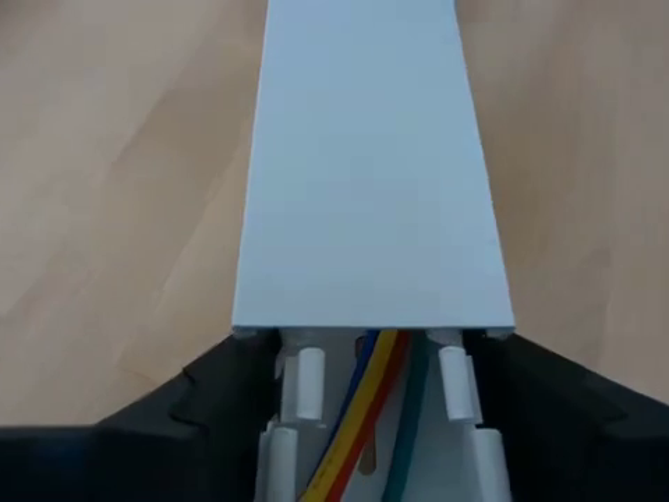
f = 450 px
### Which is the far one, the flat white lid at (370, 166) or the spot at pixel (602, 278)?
The spot at pixel (602, 278)

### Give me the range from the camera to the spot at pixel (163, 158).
Approximately 0.166 meters

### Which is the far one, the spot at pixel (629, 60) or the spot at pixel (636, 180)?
The spot at pixel (629, 60)

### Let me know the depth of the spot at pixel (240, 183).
Approximately 0.159 meters

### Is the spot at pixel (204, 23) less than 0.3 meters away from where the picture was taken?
Yes

